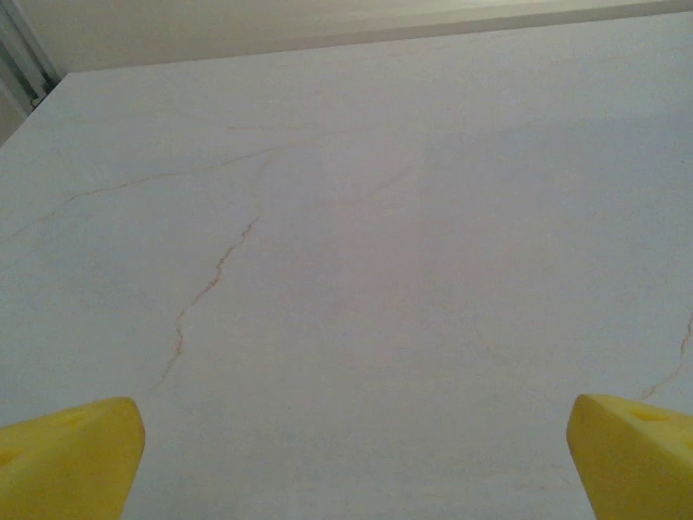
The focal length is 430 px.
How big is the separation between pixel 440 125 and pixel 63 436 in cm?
26.3

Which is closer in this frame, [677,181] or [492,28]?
[677,181]

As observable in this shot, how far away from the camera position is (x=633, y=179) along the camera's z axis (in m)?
0.229

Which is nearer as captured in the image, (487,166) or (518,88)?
(487,166)

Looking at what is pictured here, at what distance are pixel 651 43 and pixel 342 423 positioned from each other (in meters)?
0.370

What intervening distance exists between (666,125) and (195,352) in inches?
11.73

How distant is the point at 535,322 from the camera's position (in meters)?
0.177

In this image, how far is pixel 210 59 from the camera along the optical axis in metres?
0.413

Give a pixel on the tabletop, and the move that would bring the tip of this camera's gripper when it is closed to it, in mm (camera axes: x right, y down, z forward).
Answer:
(217,271), offset (-67, -29, 120)

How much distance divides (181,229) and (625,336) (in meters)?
0.220

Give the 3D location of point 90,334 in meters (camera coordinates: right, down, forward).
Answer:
(-0.118, 0.034, 0.195)

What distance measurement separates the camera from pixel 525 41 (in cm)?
35.0

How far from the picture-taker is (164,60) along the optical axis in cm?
41.3

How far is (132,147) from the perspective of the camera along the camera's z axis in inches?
11.73

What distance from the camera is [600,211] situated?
21.5cm

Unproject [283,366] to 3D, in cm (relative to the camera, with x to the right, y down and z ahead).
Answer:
(-2.6, 4.4, 17.5)

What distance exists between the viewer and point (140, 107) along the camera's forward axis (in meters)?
0.337

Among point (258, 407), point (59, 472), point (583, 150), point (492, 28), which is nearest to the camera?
point (59, 472)
